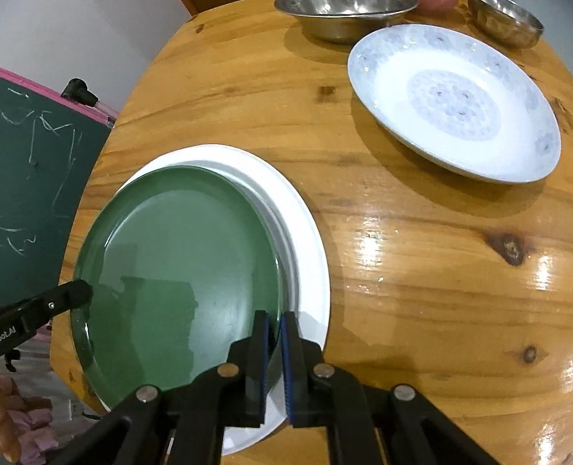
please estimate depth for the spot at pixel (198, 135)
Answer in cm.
Roughly 22.1 centimeters.
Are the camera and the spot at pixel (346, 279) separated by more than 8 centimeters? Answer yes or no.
Yes.
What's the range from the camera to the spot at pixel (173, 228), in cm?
Roughly 16.3 centimeters.
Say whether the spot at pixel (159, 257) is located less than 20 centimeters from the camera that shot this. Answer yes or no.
Yes.
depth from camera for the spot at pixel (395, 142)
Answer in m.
Roughly 0.166 meters.
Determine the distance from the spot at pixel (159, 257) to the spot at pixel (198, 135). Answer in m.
Roughly 0.122 meters.
